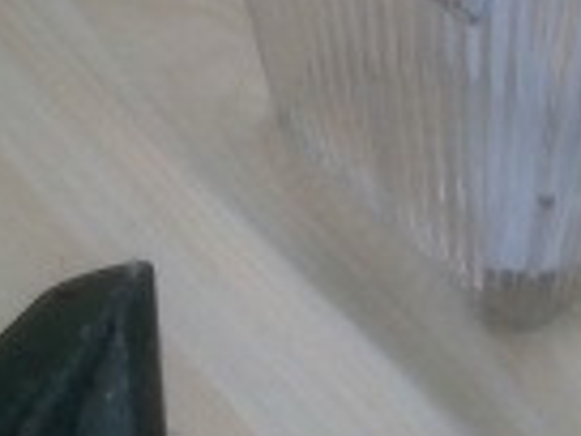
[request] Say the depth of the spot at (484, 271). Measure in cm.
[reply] 20.7 cm
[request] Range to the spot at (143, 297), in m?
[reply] 0.095 m
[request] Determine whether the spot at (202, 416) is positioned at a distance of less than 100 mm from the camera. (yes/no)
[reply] No
